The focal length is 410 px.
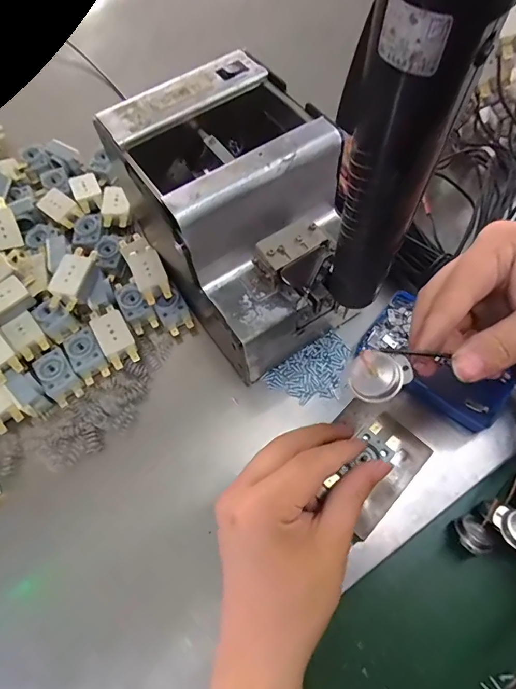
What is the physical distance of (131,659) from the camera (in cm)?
26.3

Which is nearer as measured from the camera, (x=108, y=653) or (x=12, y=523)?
(x=108, y=653)

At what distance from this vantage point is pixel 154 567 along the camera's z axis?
29.5 cm

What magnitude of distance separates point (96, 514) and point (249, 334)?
0.582ft

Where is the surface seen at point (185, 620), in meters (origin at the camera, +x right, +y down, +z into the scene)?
(-0.050, 0.189, 0.279)

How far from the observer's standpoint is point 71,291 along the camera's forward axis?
340mm

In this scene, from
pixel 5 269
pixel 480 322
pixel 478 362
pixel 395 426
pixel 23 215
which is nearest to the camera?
pixel 478 362

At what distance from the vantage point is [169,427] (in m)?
0.35

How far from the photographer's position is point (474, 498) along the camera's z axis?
0.31 metres

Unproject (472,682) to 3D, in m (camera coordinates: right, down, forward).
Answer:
(0.141, 0.223, 0.268)

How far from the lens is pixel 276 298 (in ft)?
0.92

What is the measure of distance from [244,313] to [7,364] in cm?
20.2

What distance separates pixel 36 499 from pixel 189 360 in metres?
0.16

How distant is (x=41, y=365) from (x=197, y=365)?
0.13m

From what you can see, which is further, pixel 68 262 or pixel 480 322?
pixel 68 262

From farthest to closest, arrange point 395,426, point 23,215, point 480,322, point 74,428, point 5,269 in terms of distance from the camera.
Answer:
1. point 23,215
2. point 5,269
3. point 74,428
4. point 395,426
5. point 480,322

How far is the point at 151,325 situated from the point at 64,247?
4.83 inches

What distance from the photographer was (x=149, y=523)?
0.31 meters

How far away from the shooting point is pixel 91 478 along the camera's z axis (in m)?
0.31

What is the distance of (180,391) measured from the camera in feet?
1.20

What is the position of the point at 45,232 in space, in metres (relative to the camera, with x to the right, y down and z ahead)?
(-0.211, -0.112, 0.404)

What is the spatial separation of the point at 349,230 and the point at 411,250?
0.473 ft
